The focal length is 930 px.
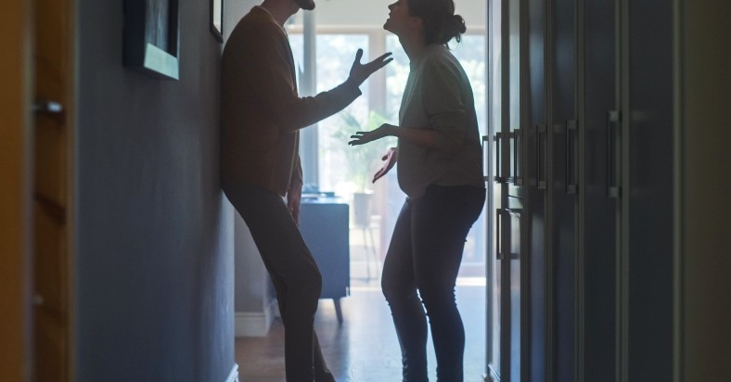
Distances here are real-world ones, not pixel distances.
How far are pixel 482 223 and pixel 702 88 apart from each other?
24.3ft

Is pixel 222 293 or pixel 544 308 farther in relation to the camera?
pixel 222 293

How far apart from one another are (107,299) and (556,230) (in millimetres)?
1267

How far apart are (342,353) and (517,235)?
193 cm

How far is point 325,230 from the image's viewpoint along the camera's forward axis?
563 centimetres

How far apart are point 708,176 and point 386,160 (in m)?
2.63

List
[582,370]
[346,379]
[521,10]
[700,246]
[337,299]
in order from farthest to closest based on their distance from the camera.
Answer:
1. [337,299]
2. [346,379]
3. [521,10]
4. [582,370]
5. [700,246]

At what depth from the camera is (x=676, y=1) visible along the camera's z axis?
4.91 feet

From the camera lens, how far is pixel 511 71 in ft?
10.4

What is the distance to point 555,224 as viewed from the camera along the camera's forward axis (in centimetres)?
254

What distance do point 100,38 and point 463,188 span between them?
5.92 feet

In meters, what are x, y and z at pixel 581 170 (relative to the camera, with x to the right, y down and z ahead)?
(0.52, -0.05, 2.23)

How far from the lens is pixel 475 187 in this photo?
331 centimetres

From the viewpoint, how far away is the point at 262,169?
3199 millimetres

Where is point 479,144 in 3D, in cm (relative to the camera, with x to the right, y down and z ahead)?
(41, -17, 334)

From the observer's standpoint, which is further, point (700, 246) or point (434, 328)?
point (434, 328)

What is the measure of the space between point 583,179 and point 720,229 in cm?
73

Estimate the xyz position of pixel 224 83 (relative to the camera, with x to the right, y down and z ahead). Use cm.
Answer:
(-52, -39, 338)

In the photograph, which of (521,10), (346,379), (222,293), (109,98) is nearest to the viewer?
(109,98)

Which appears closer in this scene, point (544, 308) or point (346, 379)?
point (544, 308)

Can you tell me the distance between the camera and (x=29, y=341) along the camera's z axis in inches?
43.9

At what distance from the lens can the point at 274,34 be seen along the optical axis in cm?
325

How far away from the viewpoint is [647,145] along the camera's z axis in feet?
5.54
